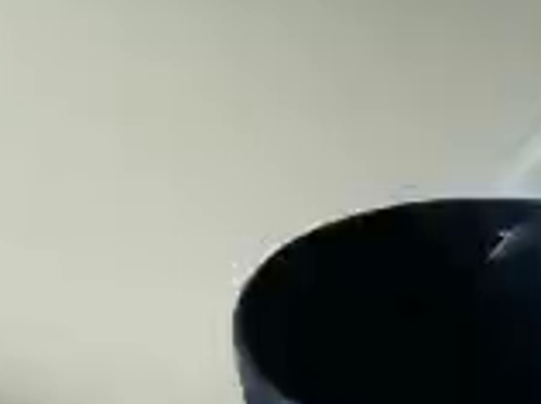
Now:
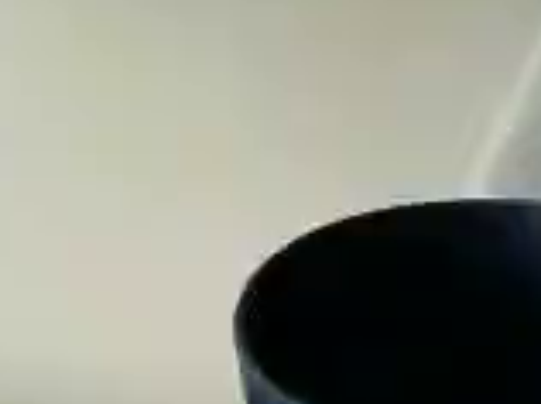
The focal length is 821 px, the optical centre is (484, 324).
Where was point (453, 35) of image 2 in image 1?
[466, 112]
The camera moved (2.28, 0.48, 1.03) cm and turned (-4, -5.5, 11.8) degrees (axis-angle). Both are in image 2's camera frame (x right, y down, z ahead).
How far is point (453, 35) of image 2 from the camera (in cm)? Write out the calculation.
Same point in image 1: (466, 112)
Lens distortion: small
Without the rotation = (466, 112) rotated by (4, 5.5, -11.8) degrees = (495, 50)
Shift in x = 495 - 453 = 42 px
Pixels from centre = 495 - 484 = 11 px
Depth = (focal length * move right - pixels from centre * move ahead) / shift = (821 * 2.28 - 11 * 1.03) / 42 = (1871.88 - 11.33) / 42 = 1860.55 / 42 = 44.3 cm
